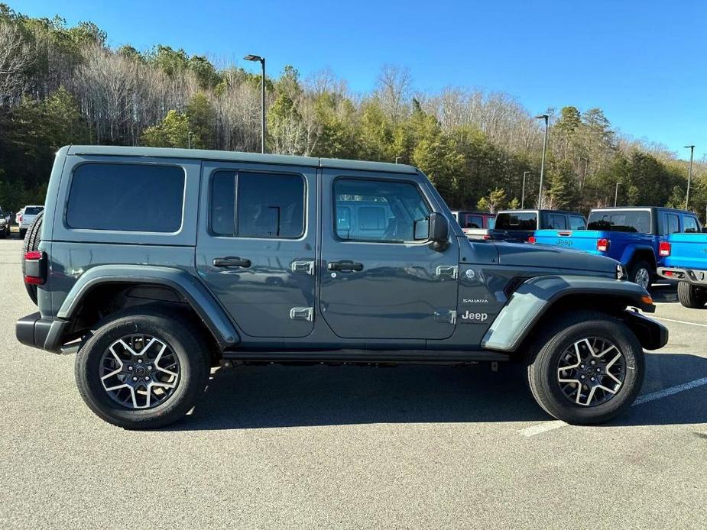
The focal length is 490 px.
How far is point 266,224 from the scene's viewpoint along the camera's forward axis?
3.67m

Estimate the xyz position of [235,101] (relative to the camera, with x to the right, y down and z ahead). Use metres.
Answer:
(-15.51, -21.60, 64.06)

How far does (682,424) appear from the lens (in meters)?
3.83

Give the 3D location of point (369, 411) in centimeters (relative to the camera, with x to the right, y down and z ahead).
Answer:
(13, 120, 400)

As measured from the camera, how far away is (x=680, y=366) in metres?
5.34

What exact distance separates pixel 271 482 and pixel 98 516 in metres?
0.91

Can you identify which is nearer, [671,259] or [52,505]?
[52,505]

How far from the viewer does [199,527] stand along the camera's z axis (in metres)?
2.46

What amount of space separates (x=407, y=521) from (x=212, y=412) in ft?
6.39

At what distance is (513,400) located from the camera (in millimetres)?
4324

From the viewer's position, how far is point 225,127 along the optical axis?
63.4 metres

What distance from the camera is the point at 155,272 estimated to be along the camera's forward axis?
11.3 feet

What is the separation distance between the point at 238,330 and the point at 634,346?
3.05 meters

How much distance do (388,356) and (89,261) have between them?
7.49 ft

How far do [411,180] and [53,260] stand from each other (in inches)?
106

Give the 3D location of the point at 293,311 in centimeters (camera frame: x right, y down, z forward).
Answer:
(-45, 35, 364)

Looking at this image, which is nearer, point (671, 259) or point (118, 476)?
point (118, 476)

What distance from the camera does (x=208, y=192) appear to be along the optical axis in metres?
3.63

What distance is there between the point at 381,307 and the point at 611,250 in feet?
27.3

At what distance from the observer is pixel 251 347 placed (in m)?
3.69

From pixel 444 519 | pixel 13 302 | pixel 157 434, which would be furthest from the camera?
pixel 13 302

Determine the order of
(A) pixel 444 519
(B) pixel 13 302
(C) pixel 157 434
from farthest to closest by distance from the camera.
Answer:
(B) pixel 13 302, (C) pixel 157 434, (A) pixel 444 519
